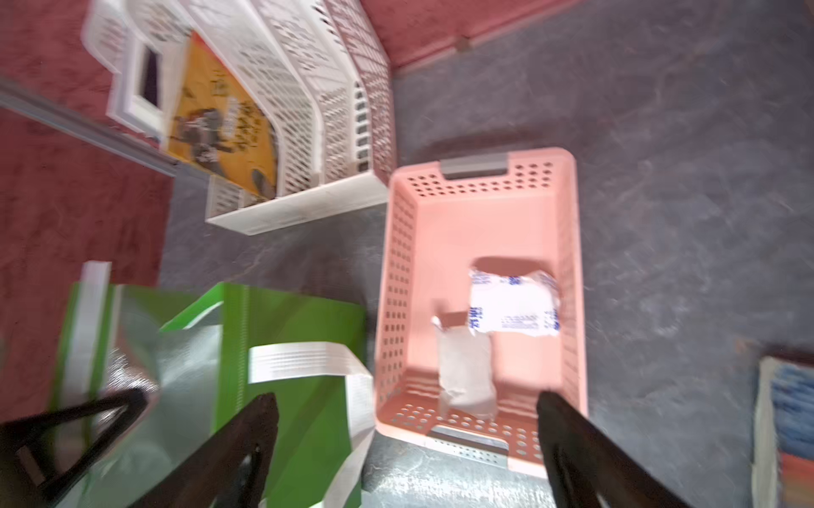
In the photo, the basket located at (462, 216) is found to the right of the gripper.
